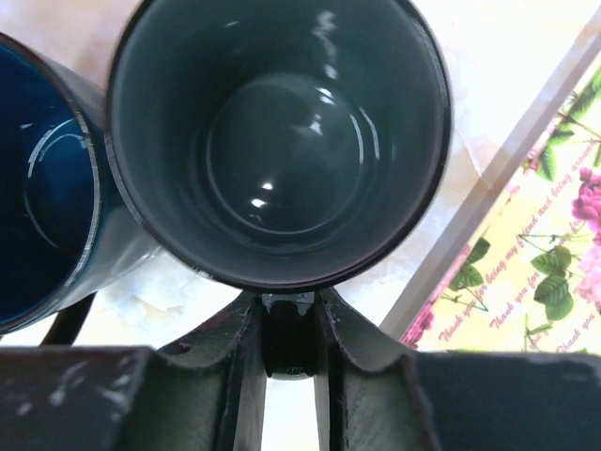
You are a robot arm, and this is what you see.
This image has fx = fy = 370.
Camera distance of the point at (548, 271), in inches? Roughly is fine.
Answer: The point at (548, 271) sits about 7 in away.
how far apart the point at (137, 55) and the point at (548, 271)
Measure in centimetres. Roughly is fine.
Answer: 20 cm
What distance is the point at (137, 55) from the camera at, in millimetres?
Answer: Approximately 99 mm.
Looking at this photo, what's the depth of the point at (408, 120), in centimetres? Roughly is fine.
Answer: I'd estimate 11 cm.
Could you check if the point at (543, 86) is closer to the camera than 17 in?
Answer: yes
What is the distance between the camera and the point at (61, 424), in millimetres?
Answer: Looks like 30 mm.
